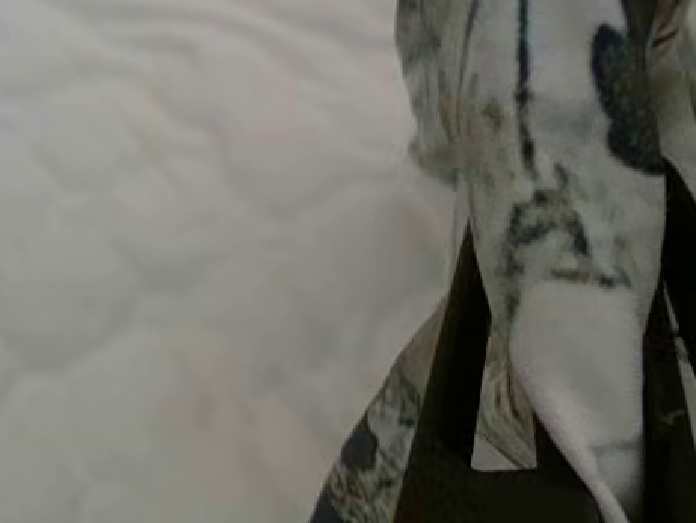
how far away is the point at column 222, row 174 from the camera in this shot
(a) 0.505 m
(b) 0.308 m
(a)
What's the depth of the point at column 323, row 292 in this frame?
(a) 0.465 m
(b) 0.894 m
(c) 0.241 m
(d) 0.126 m
(a)
What is the distance between the camera and the point at column 357, row 254?
(a) 0.256 m
(b) 0.471 m
(c) 0.864 m
(d) 0.140 m
(b)
I'm checking: the point at column 52, row 200 further than 1 m from the camera?
(a) No
(b) Yes
(a)
Measure the point at column 222, row 174 to the point at column 117, row 14, straight line.
(a) 0.125 m
(b) 0.078 m
(a)
Tell me how far into the scene the point at column 117, row 14 sits, measured from the camera.
(a) 0.201 m
(b) 0.397 m
(c) 0.558 m
(d) 0.282 m
(c)
Estimate the distance that separates the point at column 323, row 292 and the point at column 212, row 470.
(a) 0.050 m
(b) 0.092 m
(c) 0.168 m
(d) 0.308 m
(b)
